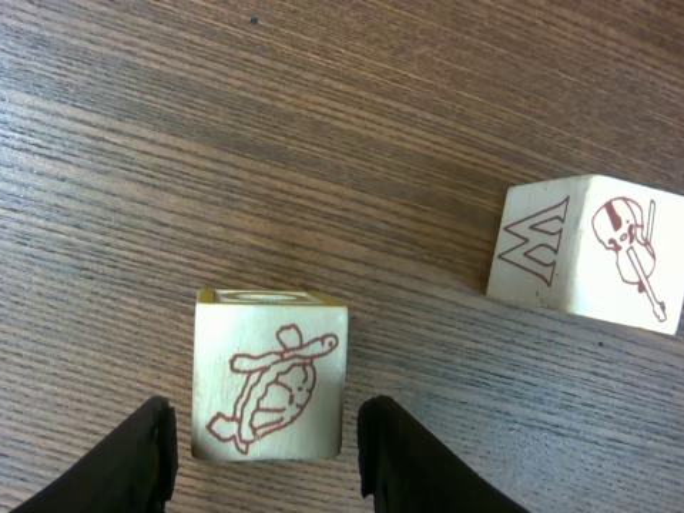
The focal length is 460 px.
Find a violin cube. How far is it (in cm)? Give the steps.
Position in the image: (597, 232)
Edges: (581, 315), (609, 179)
Size in the image = √((609 − 581)² + (315 − 179)²) = 139 px
True size ≈ 3.0 cm
Depth = focal length × true size ÷ size in the image = 460 × 3.0 ÷ 139 = 9.9 cm
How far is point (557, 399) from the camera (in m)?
0.133
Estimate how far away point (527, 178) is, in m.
0.130
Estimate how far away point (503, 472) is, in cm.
13.1
